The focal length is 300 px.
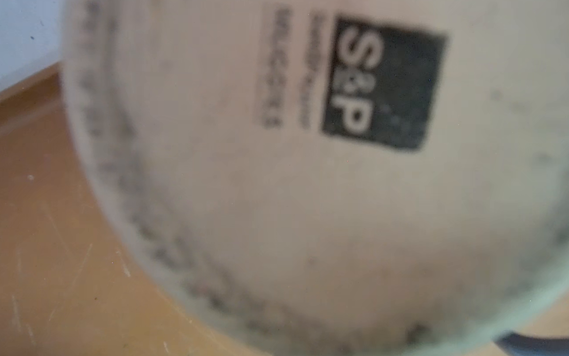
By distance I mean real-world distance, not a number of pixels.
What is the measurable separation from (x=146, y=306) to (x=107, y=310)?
1.9 cm

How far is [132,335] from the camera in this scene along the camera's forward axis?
0.537ft

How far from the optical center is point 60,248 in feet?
0.516

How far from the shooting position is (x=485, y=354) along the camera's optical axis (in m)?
0.129

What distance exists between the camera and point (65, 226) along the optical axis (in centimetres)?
15.4

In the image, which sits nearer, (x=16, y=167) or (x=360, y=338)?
(x=360, y=338)

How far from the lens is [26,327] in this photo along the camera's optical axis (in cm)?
17.4

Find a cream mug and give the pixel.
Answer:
(368, 128)

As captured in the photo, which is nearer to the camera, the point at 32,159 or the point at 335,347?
the point at 335,347

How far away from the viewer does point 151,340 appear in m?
0.163

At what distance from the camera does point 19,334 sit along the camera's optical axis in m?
0.177

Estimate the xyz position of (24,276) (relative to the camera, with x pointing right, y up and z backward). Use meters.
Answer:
(-0.118, -0.041, -0.166)

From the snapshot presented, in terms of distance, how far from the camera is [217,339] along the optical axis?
0.155 metres

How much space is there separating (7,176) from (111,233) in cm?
4.9

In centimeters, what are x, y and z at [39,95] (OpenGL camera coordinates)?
(-9.6, 3.2, -13.5)

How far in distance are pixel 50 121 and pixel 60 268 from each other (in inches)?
2.54
